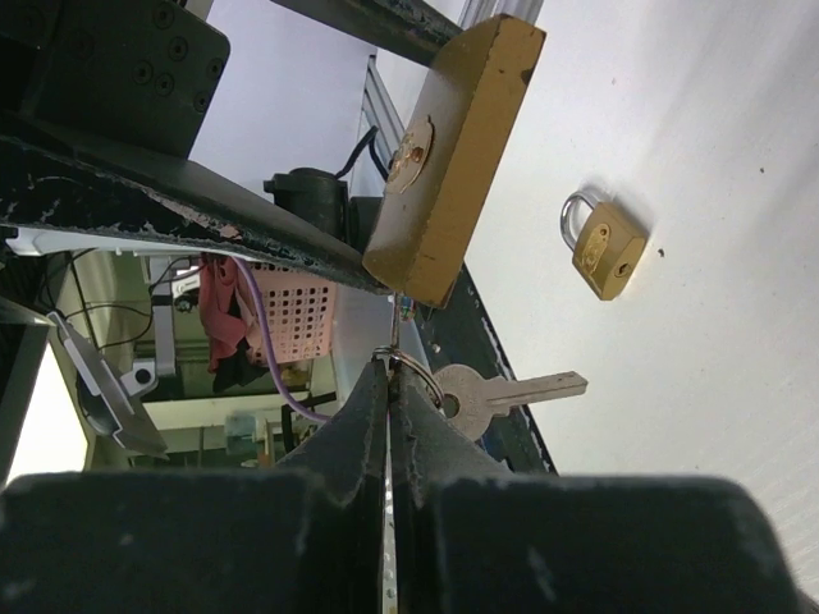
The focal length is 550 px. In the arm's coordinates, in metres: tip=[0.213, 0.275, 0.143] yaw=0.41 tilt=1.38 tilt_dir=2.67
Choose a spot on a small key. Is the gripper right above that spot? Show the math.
Small key: pixel (486, 397)
Spot straight below the gripper: (771, 354)
Error right in the image ~ 0.015 m (measured parallel to the ground, though from here the point appears left of the landing spot)
Error up in the image ~ -0.006 m
Image right, in the arm's axes = (cos(yaw), sin(yaw)) = (cos(0.41), sin(0.41)) = (0.917, 0.399)
Image up, in the arm's axes = (-sin(yaw), cos(yaw)) = (-0.399, 0.917)
Move = error right * image right + error up * image up = 0.015 * (0.917, 0.399) + (-0.006) * (-0.399, 0.917) = (0.016, 0.000) m
Target = tip + move = (0.213, 0.275) + (0.016, 0.000) = (0.229, 0.275) m
Length of the move = sqrt(0.016**2 + 0.000**2) = 0.016 m
Lined up (within 0.02 m)? 0.016 < 0.02, so yes
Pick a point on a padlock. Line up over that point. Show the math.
Padlock: pixel (607, 243)
Spot straight below the gripper: (771, 354)
Error right in the image ~ -0.075 m
Error up in the image ~ 0.043 m
Image right, in the arm's axes = (cos(yaw), sin(yaw)) = (cos(0.41), sin(0.41)) = (0.917, 0.399)
Image up, in the arm's axes = (-sin(yaw), cos(yaw)) = (-0.399, 0.917)
Move = error right * image right + error up * image up = -0.075 * (0.917, 0.399) + 0.043 * (-0.399, 0.917) = (-0.086, 0.010) m
Target = tip + move = (0.213, 0.275) + (-0.086, 0.010) = (0.127, 0.285) m
Length of the move = sqrt((-0.086)**2 + 0.010**2) = 0.087 m
Lined up before moving (within 0.02 m)? 0.087 >= 0.02, so no
